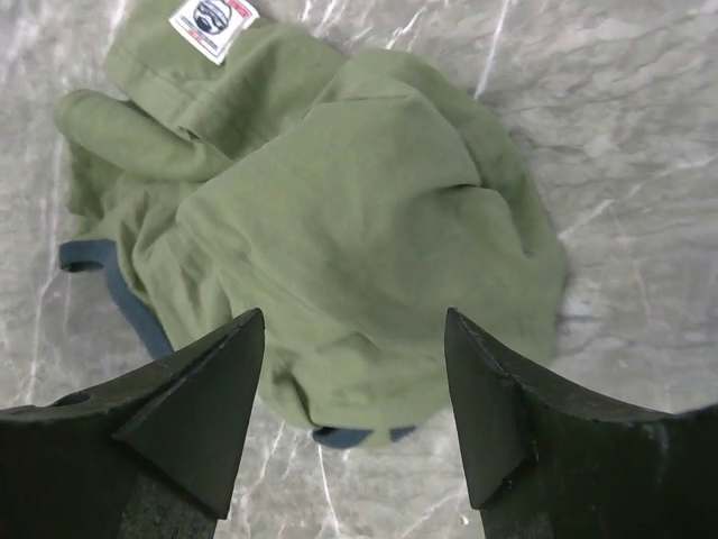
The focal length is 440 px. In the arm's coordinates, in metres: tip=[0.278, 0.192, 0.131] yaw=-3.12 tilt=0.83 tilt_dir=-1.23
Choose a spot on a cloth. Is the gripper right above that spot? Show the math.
Cloth: at (330, 191)
Where the gripper would land: (390, 300)
Error right in the picture ≈ -0.020 m
Error up in the picture ≈ 0.045 m
Picture right, in the arm's axes = (cos(yaw), sin(yaw)) = (cos(-3.12), sin(-3.12)) = (-1.000, -0.022)
Picture up, in the arm's axes = (-sin(yaw), cos(yaw)) = (0.022, -1.000)
Move = error right * picture right + error up * picture up = -0.020 * (-1.000, -0.022) + 0.045 * (0.022, -1.000) = (0.021, -0.045) m
Goal = tip + move = (0.278, 0.192) + (0.021, -0.045) = (0.299, 0.147) m
Distance to move = sqrt(0.021^2 + (-0.045)^2) = 0.050 m
Lined up (within 0.02 m)? 0.050 >= 0.02, so no
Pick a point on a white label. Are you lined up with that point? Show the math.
White label: at (210, 23)
Where the gripper would land: (390, 300)
Error right in the picture ≈ -0.137 m
Error up in the picture ≈ 0.158 m
Picture right, in the arm's axes = (cos(yaw), sin(yaw)) = (cos(-3.12), sin(-3.12)) = (-1.000, -0.022)
Picture up, in the arm's axes = (-sin(yaw), cos(yaw)) = (0.022, -1.000)
Move = error right * picture right + error up * picture up = -0.137 * (-1.000, -0.022) + 0.158 * (0.022, -1.000) = (0.140, -0.155) m
Goal = tip + move = (0.278, 0.192) + (0.140, -0.155) = (0.418, 0.037) m
Distance to move = sqrt(0.140^2 + (-0.155)^2) = 0.209 m
Lined up (within 0.02 m)? 0.209 >= 0.02, so no
